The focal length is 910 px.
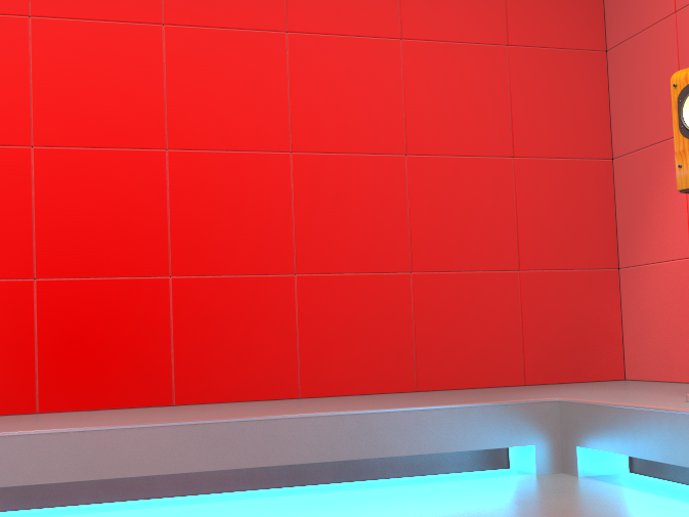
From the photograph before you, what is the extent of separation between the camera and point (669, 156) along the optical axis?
375 cm

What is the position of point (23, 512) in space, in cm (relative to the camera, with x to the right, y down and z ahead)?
(-96, 76, 270)

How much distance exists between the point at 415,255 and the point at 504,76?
0.91 m

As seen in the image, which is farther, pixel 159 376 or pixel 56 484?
pixel 159 376

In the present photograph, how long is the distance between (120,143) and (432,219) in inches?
51.8

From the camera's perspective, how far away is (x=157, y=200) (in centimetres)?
355

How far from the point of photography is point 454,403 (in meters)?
3.03

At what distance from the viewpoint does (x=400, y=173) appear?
3843mm

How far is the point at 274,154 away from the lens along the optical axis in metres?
3.70

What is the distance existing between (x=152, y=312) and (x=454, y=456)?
4.17ft

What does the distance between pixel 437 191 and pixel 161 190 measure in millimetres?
1161

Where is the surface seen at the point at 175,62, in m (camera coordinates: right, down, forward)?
(-0.67, -0.77, 3.62)

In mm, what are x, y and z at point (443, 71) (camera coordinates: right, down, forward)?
(429, -807, 3947)

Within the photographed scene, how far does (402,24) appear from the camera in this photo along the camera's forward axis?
391 cm

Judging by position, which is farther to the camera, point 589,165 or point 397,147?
point 589,165

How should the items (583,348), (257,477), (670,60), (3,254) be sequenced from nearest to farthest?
(257,477), (3,254), (670,60), (583,348)

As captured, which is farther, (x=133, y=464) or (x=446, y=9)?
(x=446, y=9)

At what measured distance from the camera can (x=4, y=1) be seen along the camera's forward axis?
136 inches

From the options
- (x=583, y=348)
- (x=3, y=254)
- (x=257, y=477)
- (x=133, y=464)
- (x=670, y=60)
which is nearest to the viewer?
(x=133, y=464)

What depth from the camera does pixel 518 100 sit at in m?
4.04

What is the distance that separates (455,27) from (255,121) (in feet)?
3.28

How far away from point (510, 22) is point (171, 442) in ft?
8.03

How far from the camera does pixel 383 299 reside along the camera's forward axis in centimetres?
377
